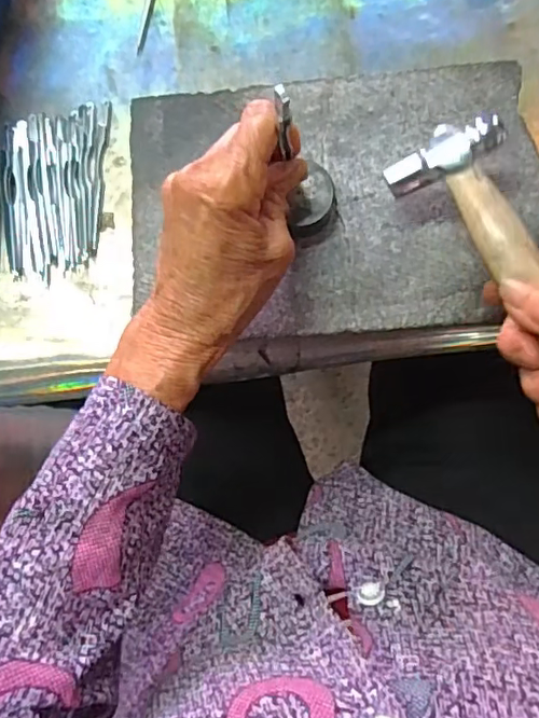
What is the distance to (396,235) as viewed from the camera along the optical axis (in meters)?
0.347

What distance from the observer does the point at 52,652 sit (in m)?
0.252

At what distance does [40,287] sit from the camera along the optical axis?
0.411 meters

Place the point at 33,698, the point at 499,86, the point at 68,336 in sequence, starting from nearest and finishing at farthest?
1. the point at 33,698
2. the point at 499,86
3. the point at 68,336

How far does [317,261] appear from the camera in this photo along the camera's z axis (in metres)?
0.346

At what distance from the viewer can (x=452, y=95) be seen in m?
0.356

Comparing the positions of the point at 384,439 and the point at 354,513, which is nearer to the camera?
the point at 354,513

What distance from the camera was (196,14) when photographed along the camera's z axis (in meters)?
0.430

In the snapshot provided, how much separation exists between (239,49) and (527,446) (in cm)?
36.0

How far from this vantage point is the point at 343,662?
0.263 m

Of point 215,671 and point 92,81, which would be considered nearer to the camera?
point 215,671

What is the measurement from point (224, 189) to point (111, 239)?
19.0cm

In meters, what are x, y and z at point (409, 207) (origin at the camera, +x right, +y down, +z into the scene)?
(0.080, -0.087, 0.349)

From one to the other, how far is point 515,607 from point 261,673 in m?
0.121

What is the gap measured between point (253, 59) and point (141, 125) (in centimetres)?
11.7

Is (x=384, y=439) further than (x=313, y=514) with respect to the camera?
Yes

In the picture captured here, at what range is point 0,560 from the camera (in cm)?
25.6

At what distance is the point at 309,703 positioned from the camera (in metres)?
0.246

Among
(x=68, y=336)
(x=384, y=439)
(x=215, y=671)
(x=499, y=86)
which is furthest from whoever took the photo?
(x=384, y=439)

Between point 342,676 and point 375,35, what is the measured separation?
40.0 centimetres

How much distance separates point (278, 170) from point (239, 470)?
0.960 feet

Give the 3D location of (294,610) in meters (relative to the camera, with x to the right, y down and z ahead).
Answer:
(0.012, 0.122, 0.300)

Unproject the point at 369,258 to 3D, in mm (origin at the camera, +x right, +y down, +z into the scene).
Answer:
(56, -57, 346)
